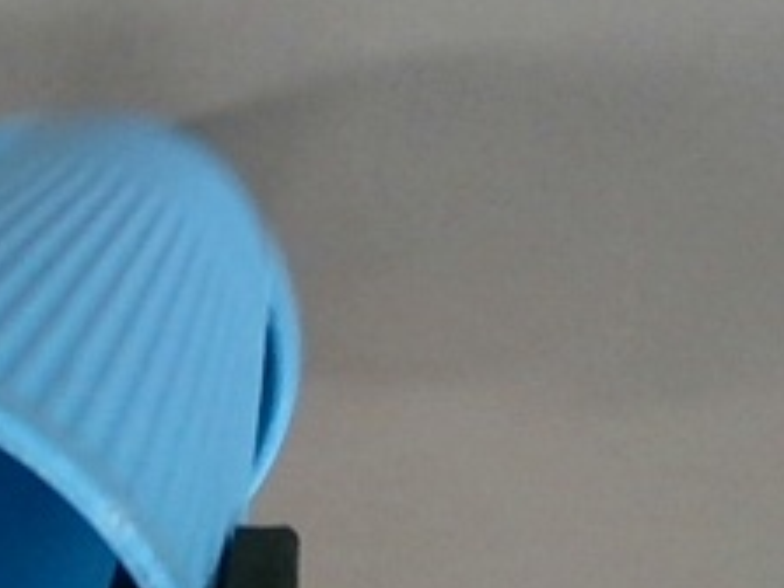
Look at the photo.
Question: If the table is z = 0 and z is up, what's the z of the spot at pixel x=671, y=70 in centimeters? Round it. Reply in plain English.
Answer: The spot at pixel x=671, y=70 is 0 cm above the table.

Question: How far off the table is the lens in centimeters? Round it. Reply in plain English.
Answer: The lens's height over the table is 33 cm.

